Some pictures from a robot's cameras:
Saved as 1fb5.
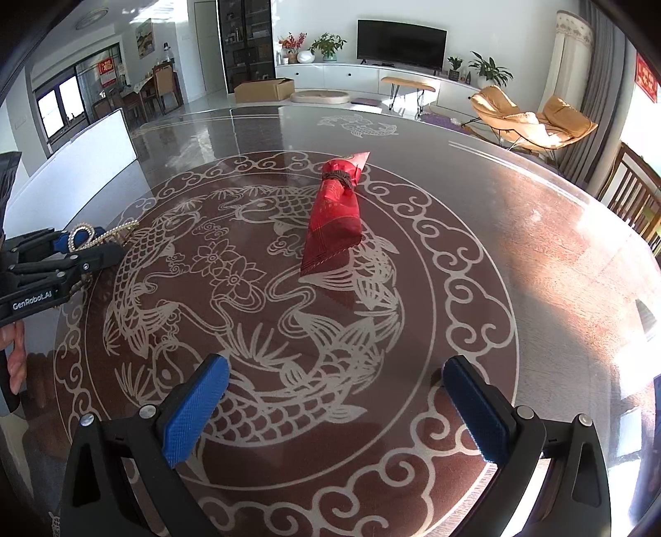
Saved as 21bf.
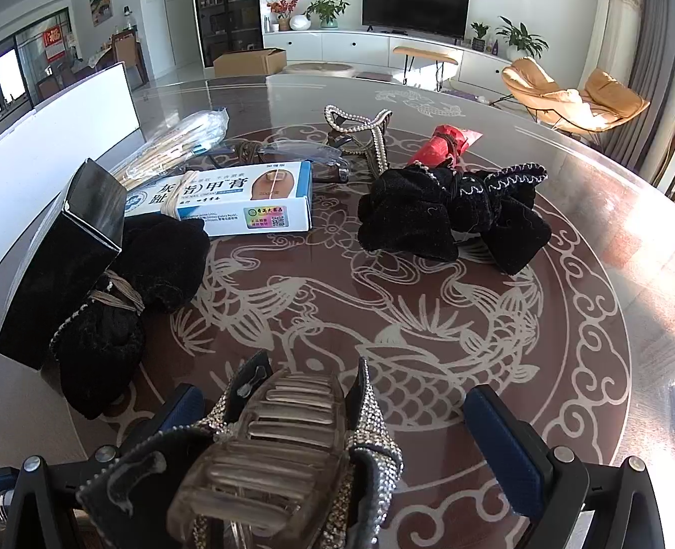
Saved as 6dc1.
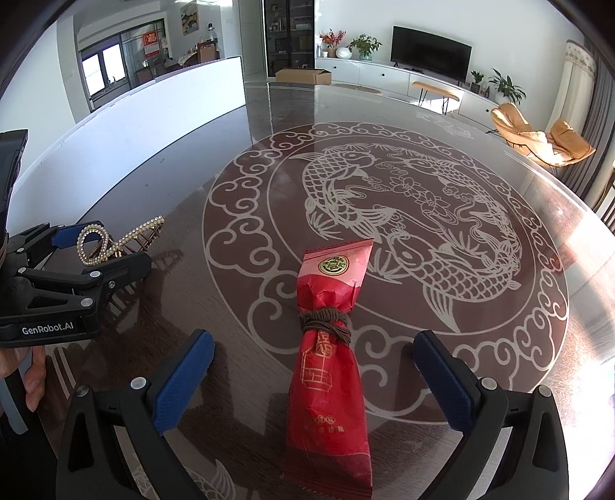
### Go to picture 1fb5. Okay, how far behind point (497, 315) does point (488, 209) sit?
roughly 0.062 metres

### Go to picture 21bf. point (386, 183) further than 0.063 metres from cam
yes

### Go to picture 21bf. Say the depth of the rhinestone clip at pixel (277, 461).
roughly 0.063 metres

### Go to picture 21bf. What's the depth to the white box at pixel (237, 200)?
roughly 0.148 metres

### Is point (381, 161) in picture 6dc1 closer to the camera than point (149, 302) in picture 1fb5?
no

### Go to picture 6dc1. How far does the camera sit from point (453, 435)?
roughly 0.076 metres

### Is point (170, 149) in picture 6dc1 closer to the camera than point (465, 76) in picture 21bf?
yes

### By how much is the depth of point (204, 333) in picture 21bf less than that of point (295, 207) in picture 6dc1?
0.036 metres

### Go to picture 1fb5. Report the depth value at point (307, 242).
roughly 0.149 metres

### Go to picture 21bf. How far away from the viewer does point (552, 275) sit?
roughly 0.152 metres

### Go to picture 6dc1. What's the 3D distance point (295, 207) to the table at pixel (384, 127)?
roughly 0.202 metres

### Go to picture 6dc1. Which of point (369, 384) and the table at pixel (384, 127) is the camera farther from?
the table at pixel (384, 127)

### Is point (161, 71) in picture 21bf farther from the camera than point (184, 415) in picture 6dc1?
yes

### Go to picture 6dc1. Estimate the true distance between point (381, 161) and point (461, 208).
roughly 0.086 metres

